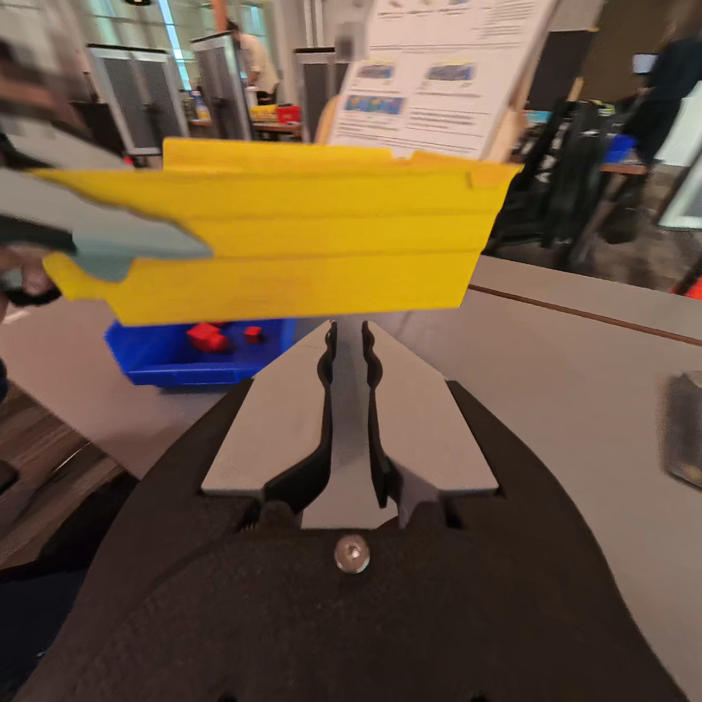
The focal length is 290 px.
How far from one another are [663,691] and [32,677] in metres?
0.086

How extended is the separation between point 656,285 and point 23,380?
317.0cm

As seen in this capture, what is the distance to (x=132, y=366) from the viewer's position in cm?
38.4

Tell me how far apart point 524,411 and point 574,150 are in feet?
4.784

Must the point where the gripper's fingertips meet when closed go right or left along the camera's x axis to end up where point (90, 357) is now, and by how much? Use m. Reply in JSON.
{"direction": "left", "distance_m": 0.414}

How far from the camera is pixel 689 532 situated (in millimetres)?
283

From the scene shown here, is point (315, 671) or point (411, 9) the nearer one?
point (315, 671)

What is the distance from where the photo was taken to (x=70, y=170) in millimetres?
149

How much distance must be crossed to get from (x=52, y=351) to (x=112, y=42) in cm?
759.5

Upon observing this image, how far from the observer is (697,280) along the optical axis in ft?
2.152

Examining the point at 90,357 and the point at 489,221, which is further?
the point at 90,357

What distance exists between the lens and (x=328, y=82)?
82.0 centimetres

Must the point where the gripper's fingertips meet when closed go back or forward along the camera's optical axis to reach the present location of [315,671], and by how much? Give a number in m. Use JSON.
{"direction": "back", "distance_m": 0.114}

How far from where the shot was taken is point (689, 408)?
376mm

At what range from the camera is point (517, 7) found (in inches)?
15.46

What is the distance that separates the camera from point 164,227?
16.1cm

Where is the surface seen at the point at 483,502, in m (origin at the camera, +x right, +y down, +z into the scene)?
(0.028, 0.032, 0.062)

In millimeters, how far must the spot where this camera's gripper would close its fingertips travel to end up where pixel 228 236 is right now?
94

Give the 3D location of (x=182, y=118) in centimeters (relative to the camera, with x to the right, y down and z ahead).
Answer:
(-67.3, -92.9, 117.8)

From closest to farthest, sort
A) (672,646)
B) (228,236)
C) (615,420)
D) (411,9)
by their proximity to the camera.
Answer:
(228,236)
(672,646)
(615,420)
(411,9)

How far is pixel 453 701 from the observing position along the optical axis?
36 mm

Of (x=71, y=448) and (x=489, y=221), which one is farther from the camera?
(x=71, y=448)

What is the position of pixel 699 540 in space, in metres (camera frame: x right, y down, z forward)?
(0.331, 0.180, 0.280)

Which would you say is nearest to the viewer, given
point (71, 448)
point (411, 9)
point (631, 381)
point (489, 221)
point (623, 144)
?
point (489, 221)

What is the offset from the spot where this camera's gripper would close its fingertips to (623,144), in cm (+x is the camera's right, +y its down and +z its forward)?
(158.4, -118.6, 155.7)

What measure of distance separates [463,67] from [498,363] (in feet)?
1.423

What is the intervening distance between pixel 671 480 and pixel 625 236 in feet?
7.043
